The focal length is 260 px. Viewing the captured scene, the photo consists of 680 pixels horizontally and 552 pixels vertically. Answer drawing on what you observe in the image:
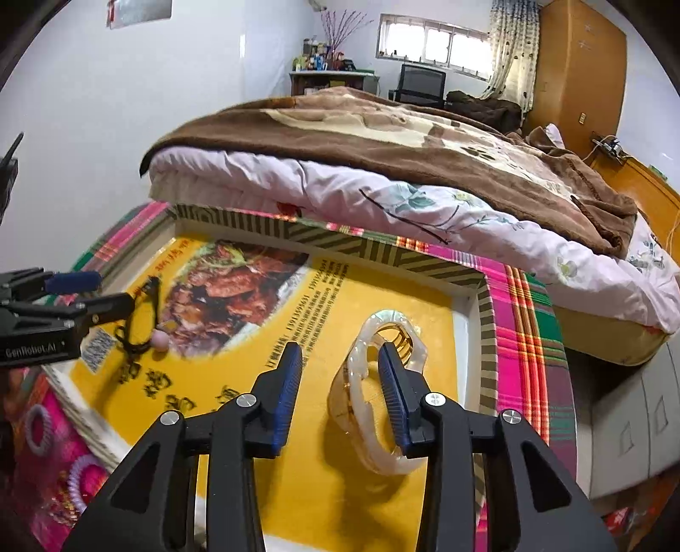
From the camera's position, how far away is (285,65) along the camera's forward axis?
1.715 meters

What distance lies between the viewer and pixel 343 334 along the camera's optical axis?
0.184 meters

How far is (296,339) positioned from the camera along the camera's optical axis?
17.8cm

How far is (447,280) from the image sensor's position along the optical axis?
206 mm

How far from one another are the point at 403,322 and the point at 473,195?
47.5cm

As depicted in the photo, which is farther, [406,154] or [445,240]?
[406,154]

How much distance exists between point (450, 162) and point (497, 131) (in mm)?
1237

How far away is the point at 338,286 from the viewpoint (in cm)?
21.5

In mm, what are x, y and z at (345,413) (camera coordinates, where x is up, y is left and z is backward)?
(-66, -4, -123)

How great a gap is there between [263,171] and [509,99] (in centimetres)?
248.4

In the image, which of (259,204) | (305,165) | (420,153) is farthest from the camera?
(420,153)

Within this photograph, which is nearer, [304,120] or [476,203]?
[476,203]

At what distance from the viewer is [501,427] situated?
2.37 inches

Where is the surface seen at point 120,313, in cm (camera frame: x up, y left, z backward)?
(-2.0, 15.2, -13.5)

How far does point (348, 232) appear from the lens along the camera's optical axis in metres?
0.215

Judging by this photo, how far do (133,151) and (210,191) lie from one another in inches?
36.57

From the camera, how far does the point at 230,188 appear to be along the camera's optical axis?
56.4 centimetres
